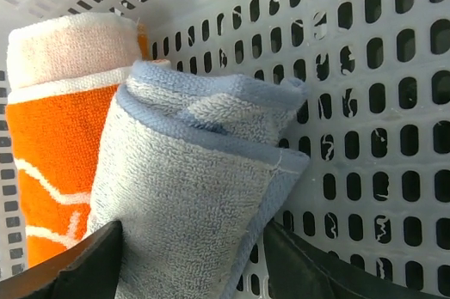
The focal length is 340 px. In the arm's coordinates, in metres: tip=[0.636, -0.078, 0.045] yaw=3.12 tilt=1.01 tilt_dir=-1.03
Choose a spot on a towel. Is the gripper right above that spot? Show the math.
Towel: at (194, 175)
Spot straight below the gripper: (193, 228)
Error right in the image ~ 0.024 m
Error up in the image ~ 0.025 m
Image right, in the arm's axes = (cos(yaw), sin(yaw)) = (cos(3.12), sin(3.12)) = (-1.000, 0.022)
Image up, in the arm's axes = (-sin(yaw), cos(yaw)) = (-0.022, -1.000)
Move = error right * image right + error up * image up = 0.024 * (-1.000, 0.022) + 0.025 * (-0.022, -1.000) = (-0.025, -0.024) m
Goal = tip + move = (0.636, -0.078) + (-0.025, -0.024) = (0.611, -0.102) m
Length of the move = sqrt((-0.025)**2 + (-0.024)**2) = 0.035 m
Lined up (within 0.02 m)? 0.035 >= 0.02, so no
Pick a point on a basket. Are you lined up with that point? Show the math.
Basket: at (376, 43)
Spot straight below the gripper: (193, 228)
Error right in the image ~ 0.066 m
Error up in the image ~ 0.071 m
Image right, in the arm's axes = (cos(yaw), sin(yaw)) = (cos(3.12), sin(3.12)) = (-1.000, 0.022)
Image up, in the arm's axes = (-sin(yaw), cos(yaw)) = (-0.022, -1.000)
Move = error right * image right + error up * image up = 0.066 * (-1.000, 0.022) + 0.071 * (-0.022, -1.000) = (-0.068, -0.070) m
Goal = tip + move = (0.636, -0.078) + (-0.068, -0.070) = (0.568, -0.148) m
Length of the move = sqrt((-0.068)**2 + (-0.070)**2) = 0.098 m
Lined up (within 0.02 m)? 0.098 >= 0.02, so no
